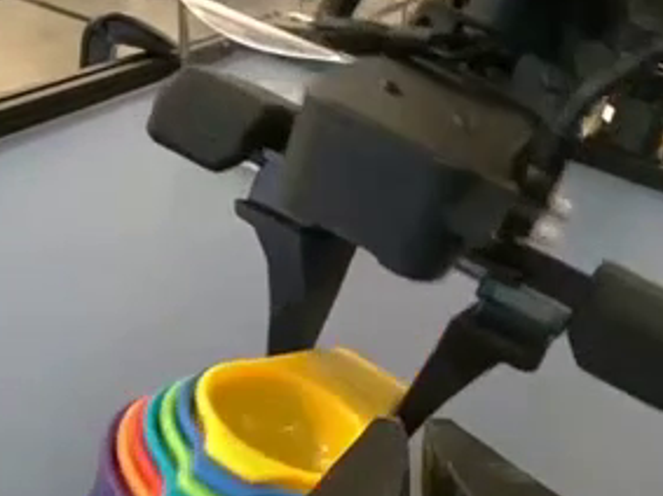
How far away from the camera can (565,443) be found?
33.8 cm

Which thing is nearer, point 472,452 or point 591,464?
point 472,452

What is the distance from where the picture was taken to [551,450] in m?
0.331

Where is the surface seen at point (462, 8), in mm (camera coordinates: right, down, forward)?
(36, -66, 216)

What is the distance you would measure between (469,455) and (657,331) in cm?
12.9

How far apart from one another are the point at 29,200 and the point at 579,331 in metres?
0.332

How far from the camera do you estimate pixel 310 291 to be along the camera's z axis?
9.84 inches

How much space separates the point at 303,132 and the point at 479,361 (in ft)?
0.292

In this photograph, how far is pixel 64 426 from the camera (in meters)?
0.290

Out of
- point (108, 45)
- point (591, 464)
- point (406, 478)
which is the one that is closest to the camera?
point (406, 478)

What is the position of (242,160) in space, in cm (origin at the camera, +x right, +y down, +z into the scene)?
(-2.7, -2.7, 23.8)

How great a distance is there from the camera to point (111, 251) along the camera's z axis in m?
0.402

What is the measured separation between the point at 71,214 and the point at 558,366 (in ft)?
0.910

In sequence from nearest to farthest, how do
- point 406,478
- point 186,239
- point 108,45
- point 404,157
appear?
point 406,478 → point 404,157 → point 186,239 → point 108,45

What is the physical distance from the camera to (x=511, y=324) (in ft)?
0.713

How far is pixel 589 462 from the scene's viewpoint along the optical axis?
330 mm

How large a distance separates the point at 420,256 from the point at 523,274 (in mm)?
63

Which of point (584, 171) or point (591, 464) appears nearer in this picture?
point (591, 464)

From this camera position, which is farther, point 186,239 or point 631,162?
point 631,162

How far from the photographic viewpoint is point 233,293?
1.282 ft

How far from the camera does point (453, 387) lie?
0.227 meters

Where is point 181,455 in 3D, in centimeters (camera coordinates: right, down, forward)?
(-3.6, 4.9, 17.8)

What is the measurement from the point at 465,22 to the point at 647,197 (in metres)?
0.466
